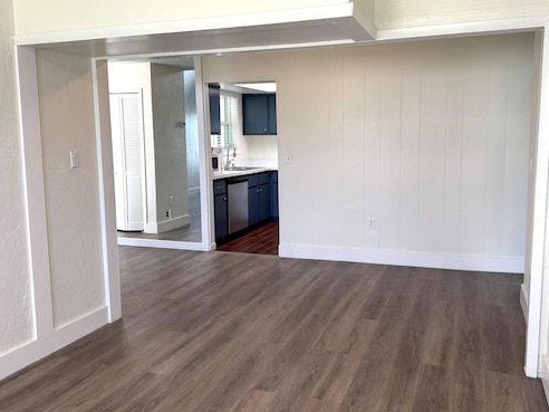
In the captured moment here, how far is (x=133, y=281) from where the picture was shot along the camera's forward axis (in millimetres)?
4788

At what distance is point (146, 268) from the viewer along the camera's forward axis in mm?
5231

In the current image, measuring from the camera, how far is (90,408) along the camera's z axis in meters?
2.59

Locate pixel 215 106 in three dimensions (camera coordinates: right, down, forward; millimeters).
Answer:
(-729, -1245, 5958)

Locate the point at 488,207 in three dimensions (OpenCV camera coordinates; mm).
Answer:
(2117, 10, 4649)

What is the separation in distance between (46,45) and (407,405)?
2.89 metres

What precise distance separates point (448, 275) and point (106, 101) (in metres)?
3.48

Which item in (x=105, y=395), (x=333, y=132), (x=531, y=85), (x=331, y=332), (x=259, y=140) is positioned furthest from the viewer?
(x=259, y=140)

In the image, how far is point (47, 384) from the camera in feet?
9.33

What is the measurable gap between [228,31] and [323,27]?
490 millimetres

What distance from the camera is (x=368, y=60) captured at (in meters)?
4.84

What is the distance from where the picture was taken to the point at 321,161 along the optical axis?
17.1 ft

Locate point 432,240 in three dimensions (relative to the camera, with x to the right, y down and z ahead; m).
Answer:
(1.64, 0.36, 4.90)

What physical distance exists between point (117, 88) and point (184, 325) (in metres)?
4.23

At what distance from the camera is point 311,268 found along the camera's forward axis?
503cm

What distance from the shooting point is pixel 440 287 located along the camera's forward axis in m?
4.31

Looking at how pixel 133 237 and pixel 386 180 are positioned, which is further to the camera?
pixel 133 237

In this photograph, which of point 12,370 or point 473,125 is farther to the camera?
point 473,125

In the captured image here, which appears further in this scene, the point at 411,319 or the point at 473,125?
the point at 473,125

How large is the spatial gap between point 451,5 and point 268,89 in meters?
5.52

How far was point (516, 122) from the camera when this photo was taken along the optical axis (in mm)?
4445

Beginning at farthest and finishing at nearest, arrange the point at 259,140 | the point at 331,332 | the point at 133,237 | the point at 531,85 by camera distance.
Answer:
the point at 259,140 → the point at 133,237 → the point at 531,85 → the point at 331,332

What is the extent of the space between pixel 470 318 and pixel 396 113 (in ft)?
7.23
